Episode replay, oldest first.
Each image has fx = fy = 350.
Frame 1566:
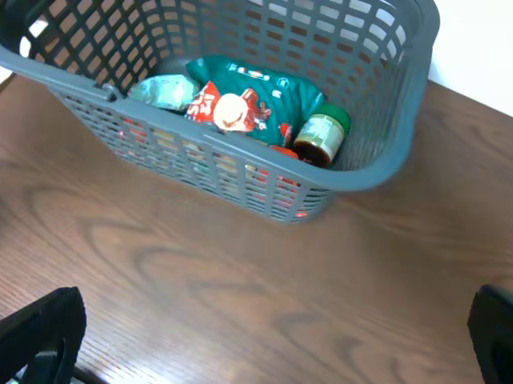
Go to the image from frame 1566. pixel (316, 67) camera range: 0.555 m
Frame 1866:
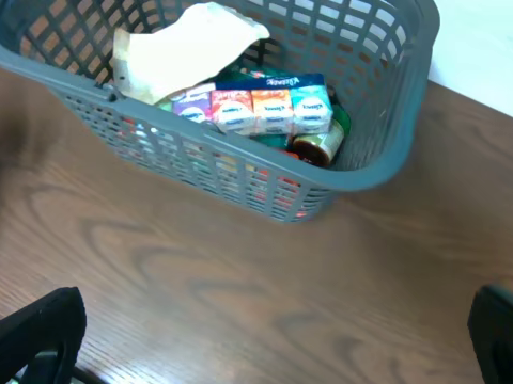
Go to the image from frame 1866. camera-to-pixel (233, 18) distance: 0.472 m
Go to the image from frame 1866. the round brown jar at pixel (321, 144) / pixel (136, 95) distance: 0.280 m
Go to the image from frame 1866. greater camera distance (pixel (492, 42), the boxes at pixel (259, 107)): Pixel (492, 42)
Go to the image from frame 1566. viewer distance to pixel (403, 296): 0.523 m
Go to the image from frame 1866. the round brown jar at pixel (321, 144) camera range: 0.514 m
